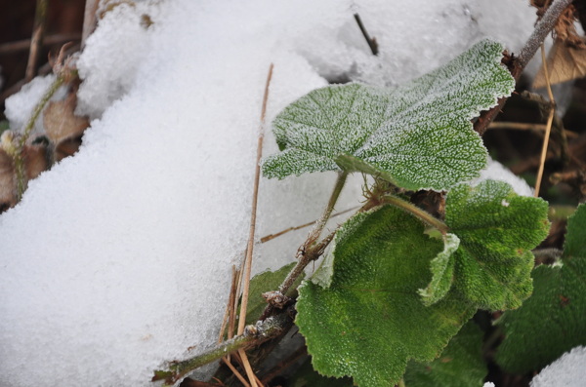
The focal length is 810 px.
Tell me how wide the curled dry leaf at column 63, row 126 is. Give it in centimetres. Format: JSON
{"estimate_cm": 1.3}

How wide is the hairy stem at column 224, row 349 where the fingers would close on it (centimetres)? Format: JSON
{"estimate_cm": 0.3}

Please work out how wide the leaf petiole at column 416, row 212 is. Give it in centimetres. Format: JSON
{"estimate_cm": 0.2}

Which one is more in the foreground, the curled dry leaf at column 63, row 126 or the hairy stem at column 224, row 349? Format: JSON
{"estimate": "hairy stem"}

